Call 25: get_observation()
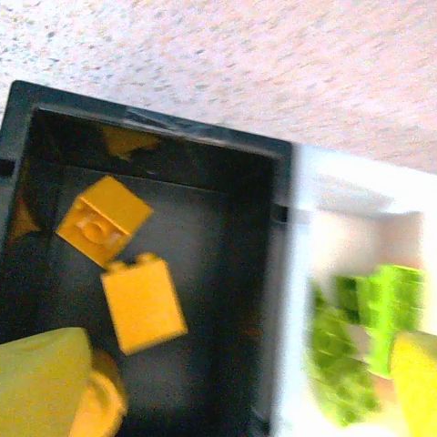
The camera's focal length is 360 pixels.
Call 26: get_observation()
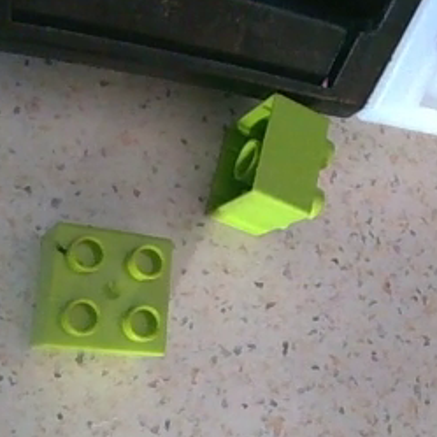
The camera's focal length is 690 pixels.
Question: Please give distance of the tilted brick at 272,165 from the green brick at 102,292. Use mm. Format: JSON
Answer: {"value_mm": 58}

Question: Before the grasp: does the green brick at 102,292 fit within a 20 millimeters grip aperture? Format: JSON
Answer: {"value": false}

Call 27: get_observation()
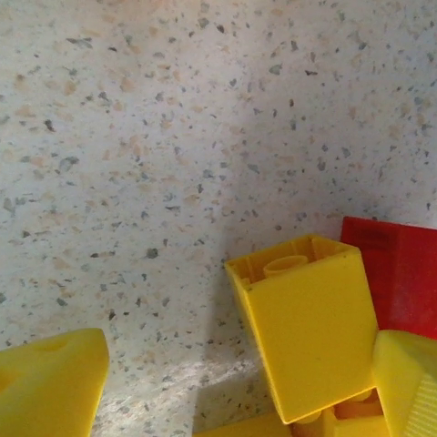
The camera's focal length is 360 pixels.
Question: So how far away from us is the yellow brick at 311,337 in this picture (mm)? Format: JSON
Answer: {"value_mm": 88}

